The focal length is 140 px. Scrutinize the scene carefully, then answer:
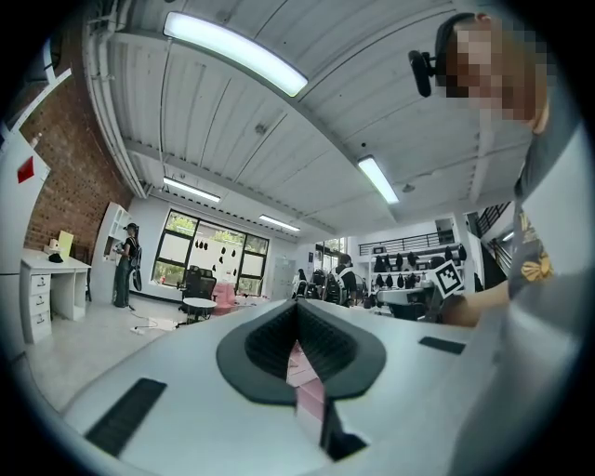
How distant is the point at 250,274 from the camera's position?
4.707m

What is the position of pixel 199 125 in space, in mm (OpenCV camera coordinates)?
(-1286, -1459, 1345)

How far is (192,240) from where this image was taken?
3.640m

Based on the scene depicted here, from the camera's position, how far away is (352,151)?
165.3cm

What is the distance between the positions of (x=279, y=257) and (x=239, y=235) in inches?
63.01

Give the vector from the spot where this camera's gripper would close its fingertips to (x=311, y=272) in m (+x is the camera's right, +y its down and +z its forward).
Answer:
(0.675, 1.643, 5.999)

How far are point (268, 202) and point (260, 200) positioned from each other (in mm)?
190

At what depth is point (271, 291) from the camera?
4.289 meters

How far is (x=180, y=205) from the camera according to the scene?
3.413 meters

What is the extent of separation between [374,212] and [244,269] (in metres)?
4.329

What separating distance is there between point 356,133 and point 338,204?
171.9 cm

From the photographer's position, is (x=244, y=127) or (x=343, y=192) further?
(x=343, y=192)

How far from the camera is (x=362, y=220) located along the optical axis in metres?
3.649

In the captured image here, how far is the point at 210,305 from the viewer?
5.598 feet

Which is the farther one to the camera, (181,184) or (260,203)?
(260,203)

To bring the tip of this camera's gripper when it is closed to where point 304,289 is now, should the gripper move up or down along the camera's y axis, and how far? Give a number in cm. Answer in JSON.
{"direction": "down", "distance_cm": 152.2}

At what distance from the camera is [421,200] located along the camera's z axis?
232.6cm

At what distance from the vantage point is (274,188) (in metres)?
2.698

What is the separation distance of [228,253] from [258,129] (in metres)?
3.872

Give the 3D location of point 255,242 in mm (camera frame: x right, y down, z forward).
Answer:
(-1524, 267, 5036)

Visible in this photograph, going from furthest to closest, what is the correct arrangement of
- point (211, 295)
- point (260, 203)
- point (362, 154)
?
point (260, 203) → point (211, 295) → point (362, 154)

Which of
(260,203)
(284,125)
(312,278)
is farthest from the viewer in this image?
(312,278)

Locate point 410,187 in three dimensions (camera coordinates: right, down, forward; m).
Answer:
(1.633, -0.685, 1.631)

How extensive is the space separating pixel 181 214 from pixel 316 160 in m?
4.068

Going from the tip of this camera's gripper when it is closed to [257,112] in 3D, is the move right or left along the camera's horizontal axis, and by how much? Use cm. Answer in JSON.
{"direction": "left", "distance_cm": 45.9}

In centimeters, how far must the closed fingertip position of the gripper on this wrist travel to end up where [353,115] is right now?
183.8

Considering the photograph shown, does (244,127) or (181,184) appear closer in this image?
(244,127)
